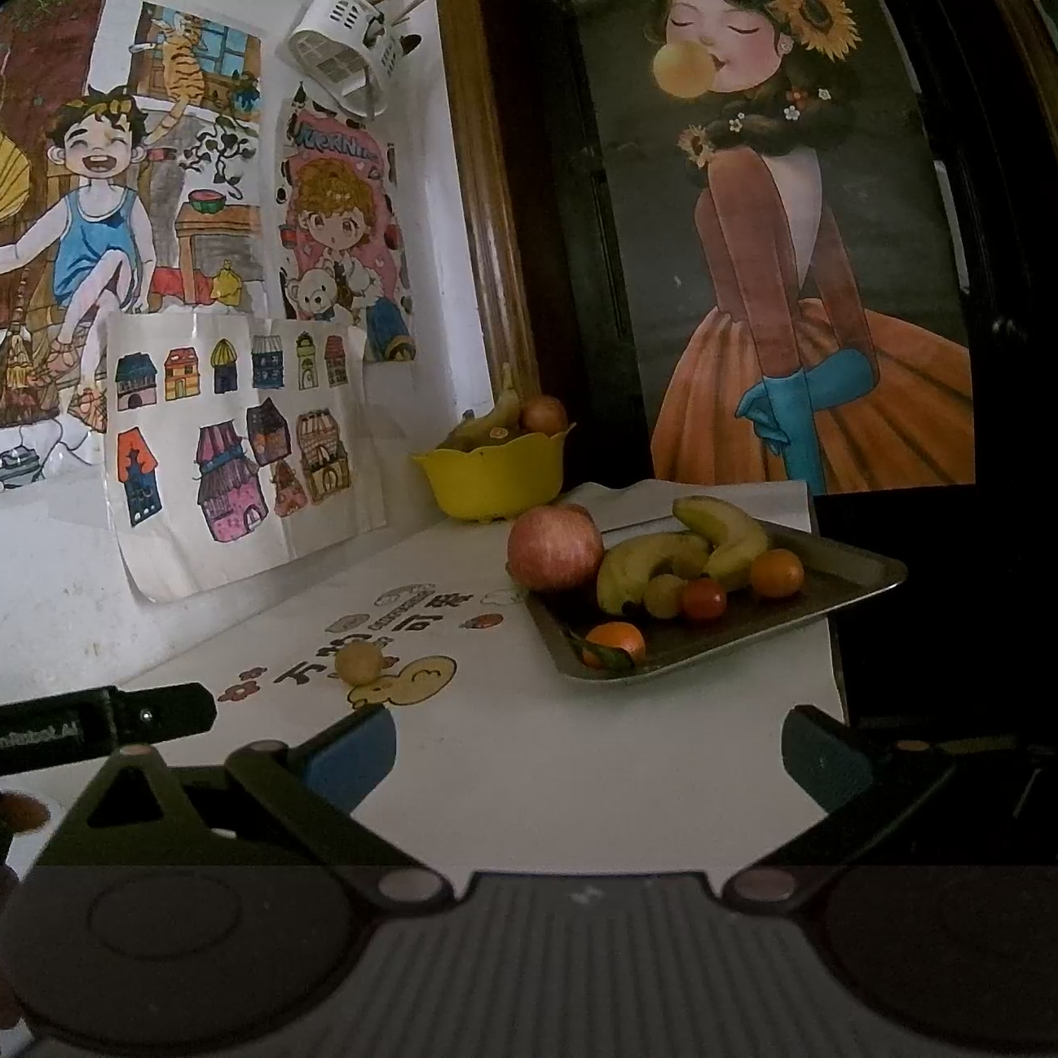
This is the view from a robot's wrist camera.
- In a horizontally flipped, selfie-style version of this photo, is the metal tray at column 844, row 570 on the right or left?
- Left.
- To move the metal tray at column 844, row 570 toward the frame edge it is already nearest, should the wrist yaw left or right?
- Left.
